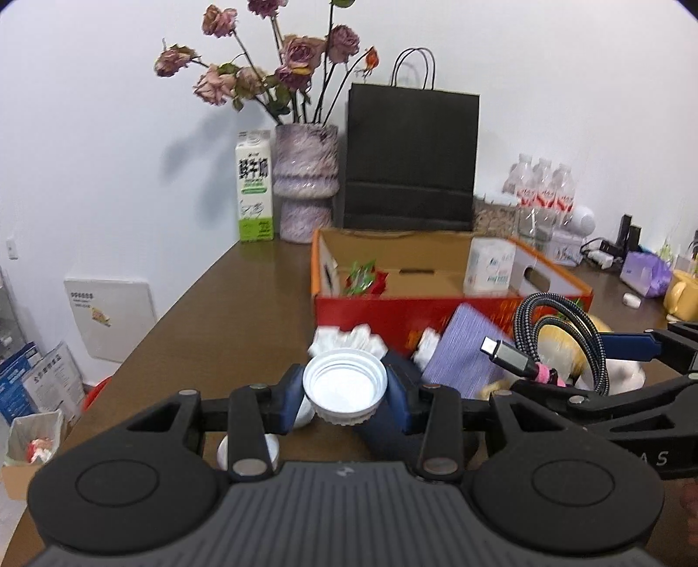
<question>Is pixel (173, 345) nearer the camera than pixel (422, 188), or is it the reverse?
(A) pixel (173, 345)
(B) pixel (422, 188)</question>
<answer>(A) pixel (173, 345)</answer>
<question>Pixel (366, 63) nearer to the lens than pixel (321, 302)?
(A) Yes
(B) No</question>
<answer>(B) No</answer>
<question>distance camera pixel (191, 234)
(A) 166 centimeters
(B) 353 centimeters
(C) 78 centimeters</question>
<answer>(C) 78 centimeters</answer>
